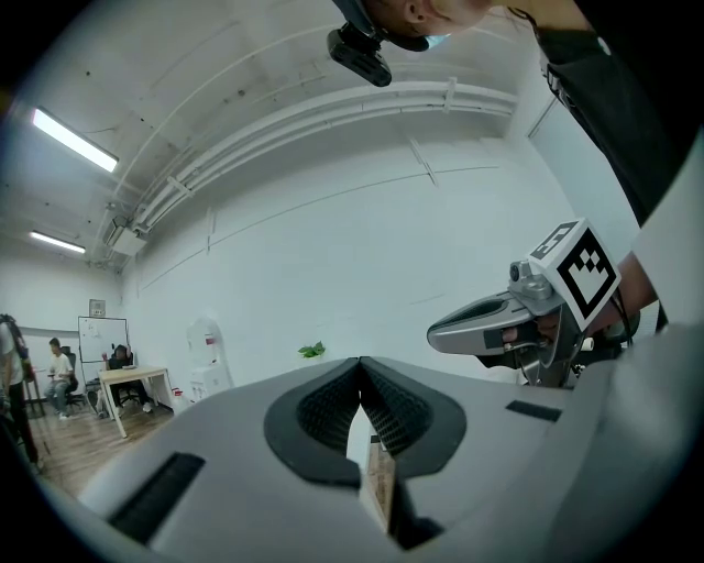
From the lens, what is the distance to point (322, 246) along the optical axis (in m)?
1.295

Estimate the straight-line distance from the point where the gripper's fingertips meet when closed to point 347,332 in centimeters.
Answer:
112.5

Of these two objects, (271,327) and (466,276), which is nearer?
(466,276)

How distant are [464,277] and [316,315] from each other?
116.4 centimetres

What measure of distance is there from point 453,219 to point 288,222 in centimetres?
139.6

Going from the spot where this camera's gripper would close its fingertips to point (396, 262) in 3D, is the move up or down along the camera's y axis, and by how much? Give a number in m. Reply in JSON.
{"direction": "up", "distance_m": 0.187}

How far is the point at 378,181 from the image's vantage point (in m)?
1.310

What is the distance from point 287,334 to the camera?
1236 millimetres

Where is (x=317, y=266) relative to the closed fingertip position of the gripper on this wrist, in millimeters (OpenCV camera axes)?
(-293, -160, 1169)

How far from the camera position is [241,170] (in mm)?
1583

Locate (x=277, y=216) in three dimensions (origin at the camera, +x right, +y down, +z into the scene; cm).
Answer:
(-69.9, -59.2, 139.7)

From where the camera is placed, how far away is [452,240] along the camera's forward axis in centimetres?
117.1

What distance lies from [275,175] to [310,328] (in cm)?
157.2

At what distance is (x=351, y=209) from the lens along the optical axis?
1.307 m

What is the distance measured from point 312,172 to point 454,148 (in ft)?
4.746

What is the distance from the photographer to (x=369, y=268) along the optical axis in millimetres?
1226

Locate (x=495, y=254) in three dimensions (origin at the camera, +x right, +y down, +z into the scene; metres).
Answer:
(1.156, -0.211, 1.111)

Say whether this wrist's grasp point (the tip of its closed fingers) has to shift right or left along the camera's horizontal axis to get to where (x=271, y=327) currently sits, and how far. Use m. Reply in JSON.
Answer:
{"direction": "left", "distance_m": 0.689}

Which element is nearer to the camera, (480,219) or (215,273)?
(480,219)

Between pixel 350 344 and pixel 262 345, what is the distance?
75.7 cm

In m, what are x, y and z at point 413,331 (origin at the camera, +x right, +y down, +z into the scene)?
(0.423, 0.368, 1.126)

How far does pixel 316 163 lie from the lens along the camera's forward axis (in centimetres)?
142.9

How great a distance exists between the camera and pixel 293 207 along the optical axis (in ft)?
4.552

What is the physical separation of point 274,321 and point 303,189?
3.953 feet

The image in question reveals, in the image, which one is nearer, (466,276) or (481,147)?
(466,276)
